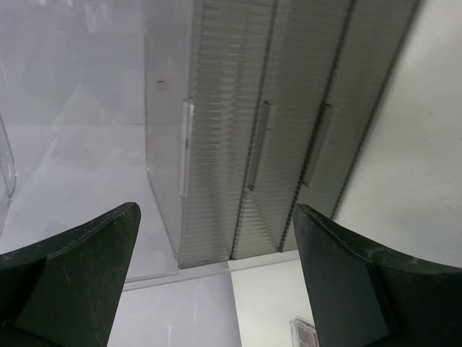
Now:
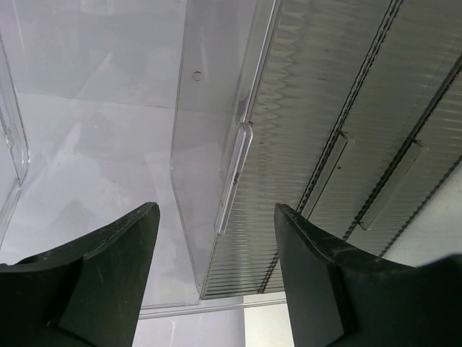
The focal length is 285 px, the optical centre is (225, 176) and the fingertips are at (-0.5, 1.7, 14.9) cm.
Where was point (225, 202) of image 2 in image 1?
[183, 168]
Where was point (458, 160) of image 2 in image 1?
[369, 119]
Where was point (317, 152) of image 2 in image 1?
[249, 119]
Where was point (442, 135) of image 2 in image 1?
[348, 98]
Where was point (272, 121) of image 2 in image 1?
[207, 94]
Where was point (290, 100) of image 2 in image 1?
[218, 76]
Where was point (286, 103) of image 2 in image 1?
[215, 79]
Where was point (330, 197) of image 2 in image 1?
[270, 159]
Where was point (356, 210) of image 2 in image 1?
[296, 170]
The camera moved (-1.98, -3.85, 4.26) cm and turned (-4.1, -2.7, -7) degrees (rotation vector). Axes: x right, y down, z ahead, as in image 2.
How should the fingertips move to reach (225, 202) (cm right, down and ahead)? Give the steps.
Same point in image 1: (183, 168)
Lens distortion: small
Without the rotation = (183, 168) rotated by (4.1, 2.7, 7) degrees = (199, 143)
Shift in y = 143 - 202 = -59 px
Pixels from centre = 143 - 176 = -33 px
Depth = (focal length * move down - pixels from centre * move ahead) / shift = (285 * (-3.85) - (-33) * 4.26) / (-59) = (-1097.25 - (-140.58)) / (-59) = -956.67 / (-59) = 16.2 cm
Right of the camera = (x - centre x) * depth / focal length = (225 - 225) * 16.2 / 285 = 0.0 cm
Down from the camera = (y - centre y) * depth / focal length = (202 - 176) * 16.2 / 285 = 1.5 cm
Offset = (right, down, depth) - fingertips = (0.0, 1.5, 16.2) - (-0.5, 1.7, 14.9) = (0.5, -0.2, 1.3) cm
Would the fingertips close on that exact spot? maybe
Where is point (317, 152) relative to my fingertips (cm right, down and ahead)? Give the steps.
Same point in image 1: (249, 119)
Lens distortion: small
Without the rotation = (249, 119) rotated by (4.1, 2.7, 7) degrees = (271, 101)
Shift in y = 101 - 152 = -51 px
Pixels from centre = 101 - 176 = -75 px
Depth = (focal length * move down - pixels from centre * move ahead) / shift = (285 * (-3.85) - (-75) * 4.26) / (-51) = (-1097.25 - (-319.5)) / (-51) = -777.75 / (-51) = 15.2 cm
Right of the camera = (x - centre x) * depth / focal length = (317 - 225) * 15.2 / 285 = 4.9 cm
Down from the camera = (y - centre y) * depth / focal length = (152 - 176) * 15.2 / 285 = -1.3 cm
Offset = (right, down, depth) - fingertips = (4.9, -1.3, 15.2) - (-0.5, 1.7, 14.9) = (5.4, -3.0, 0.3) cm
Would the fingertips close on that exact spot? no
